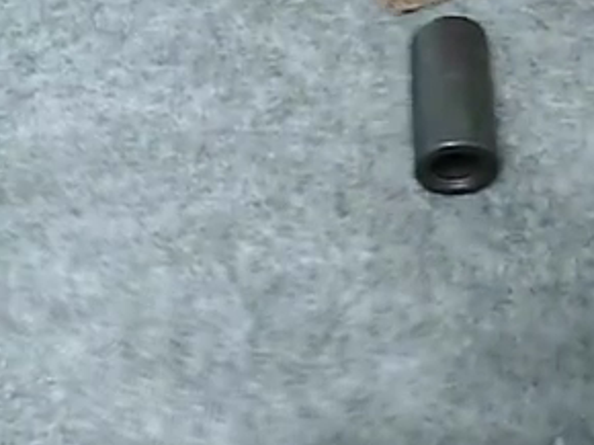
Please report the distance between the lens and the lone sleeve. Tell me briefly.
The depth is 0.191 metres.
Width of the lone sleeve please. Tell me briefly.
Probably around 0.017 metres.
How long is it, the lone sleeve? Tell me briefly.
I'd say 0.038 metres.
